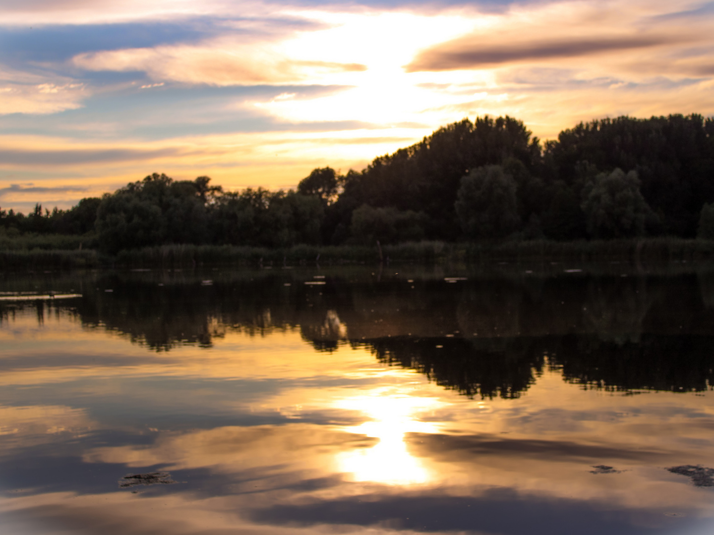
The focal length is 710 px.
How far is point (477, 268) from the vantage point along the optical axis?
134 ft

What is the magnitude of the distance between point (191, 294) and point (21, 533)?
1916 centimetres

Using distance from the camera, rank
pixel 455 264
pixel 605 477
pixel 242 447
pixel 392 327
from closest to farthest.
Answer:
1. pixel 605 477
2. pixel 242 447
3. pixel 392 327
4. pixel 455 264

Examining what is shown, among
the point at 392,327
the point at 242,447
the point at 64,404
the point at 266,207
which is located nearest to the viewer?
the point at 242,447

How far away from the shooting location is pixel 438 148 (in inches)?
3137

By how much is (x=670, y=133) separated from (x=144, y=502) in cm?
7936

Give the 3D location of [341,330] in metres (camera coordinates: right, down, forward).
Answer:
(-0.29, 1.16, 13.07)

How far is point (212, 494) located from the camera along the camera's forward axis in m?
4.82

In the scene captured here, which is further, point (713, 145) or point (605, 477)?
point (713, 145)

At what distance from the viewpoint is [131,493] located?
488 cm

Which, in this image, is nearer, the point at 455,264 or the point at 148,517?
the point at 148,517

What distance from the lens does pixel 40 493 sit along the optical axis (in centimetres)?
496

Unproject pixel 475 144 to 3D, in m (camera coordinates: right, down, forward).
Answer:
(13.07, -13.61, 77.98)

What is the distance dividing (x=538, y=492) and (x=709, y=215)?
59866 mm

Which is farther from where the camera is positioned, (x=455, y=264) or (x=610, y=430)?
(x=455, y=264)

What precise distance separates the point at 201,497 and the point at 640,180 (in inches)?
2625

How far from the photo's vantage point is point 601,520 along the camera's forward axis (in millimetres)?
4241

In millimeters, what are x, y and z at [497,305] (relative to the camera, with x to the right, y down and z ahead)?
(3279, 896, 16447)

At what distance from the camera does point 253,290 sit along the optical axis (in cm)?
2455

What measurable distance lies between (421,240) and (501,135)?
18115 mm

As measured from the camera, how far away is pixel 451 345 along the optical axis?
34.9 feet

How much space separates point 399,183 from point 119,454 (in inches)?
2954

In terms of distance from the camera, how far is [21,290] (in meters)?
28.1
